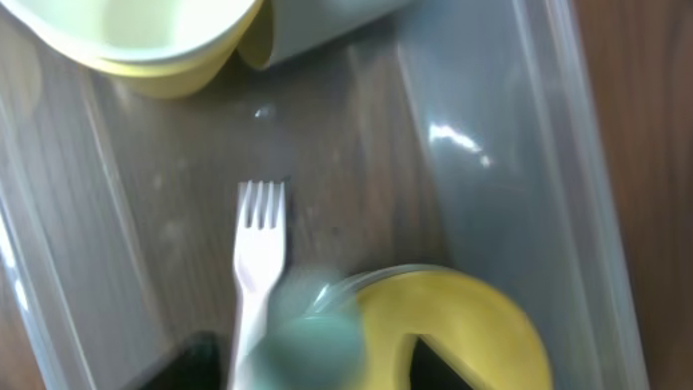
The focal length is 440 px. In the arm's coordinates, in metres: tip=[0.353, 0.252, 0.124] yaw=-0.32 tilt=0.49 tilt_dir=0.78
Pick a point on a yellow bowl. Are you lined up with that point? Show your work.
Yellow bowl: pixel (435, 303)
Where the gripper would land: (248, 277)
Gap right in the image ≈ 0.074 m
Gap up in the image ≈ -0.005 m
Image right, in the arm's axes = (cos(yaw), sin(yaw)) = (cos(-0.32), sin(-0.32)) = (0.949, -0.315)
Image up, in the arm's axes = (-sin(yaw), cos(yaw)) = (0.315, 0.949)
Move = gap right * image right + gap up * image up = 0.074 * (0.949, -0.315) + (-0.005) * (0.315, 0.949) = (0.069, -0.028) m
New position = tip + move = (0.353, 0.252) + (0.069, -0.028) = (0.422, 0.224) m
Distance to move = sqrt(0.069^2 + (-0.028)^2) = 0.074 m
Lined up (within 0.02 m)? 0.074 >= 0.02, so no
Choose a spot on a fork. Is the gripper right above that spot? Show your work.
Fork: pixel (261, 229)
Where the gripper would land: (248, 277)
Gap right in the image ≈ 0.006 m
Gap up in the image ≈ 0.025 m
Image right, in the arm's axes = (cos(yaw), sin(yaw)) = (cos(-0.32), sin(-0.32)) = (0.949, -0.315)
Image up, in the arm's axes = (-sin(yaw), cos(yaw)) = (0.315, 0.949)
Move = gap right * image right + gap up * image up = 0.006 * (0.949, -0.315) + 0.025 * (0.315, 0.949) = (0.014, 0.022) m
New position = tip + move = (0.353, 0.252) + (0.014, 0.022) = (0.367, 0.274) m
Distance to move = sqrt(0.014^2 + 0.022^2) = 0.026 m
Lined up (within 0.02 m)? 0.026 >= 0.02, so no
